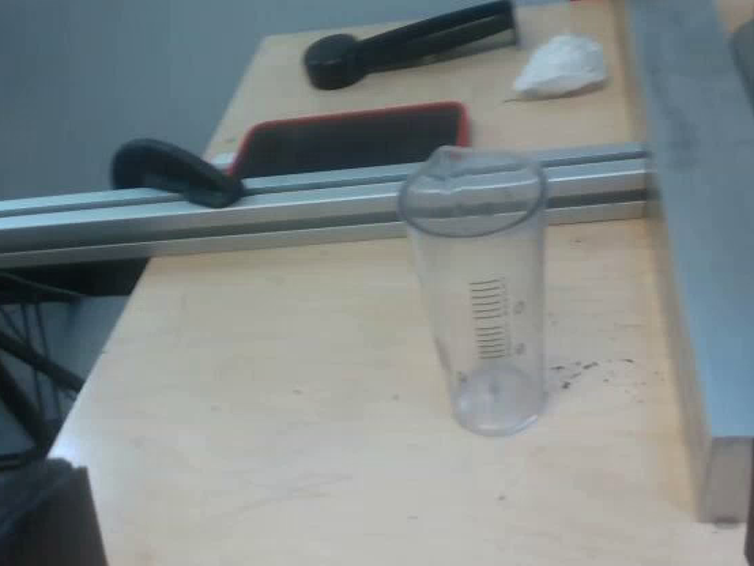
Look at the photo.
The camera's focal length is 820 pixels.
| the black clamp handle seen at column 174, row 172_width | 26 millimeters |
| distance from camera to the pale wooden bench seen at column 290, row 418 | 374 millimeters |
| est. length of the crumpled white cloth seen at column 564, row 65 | 52 millimeters |
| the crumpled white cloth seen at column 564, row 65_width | 37 millimeters |
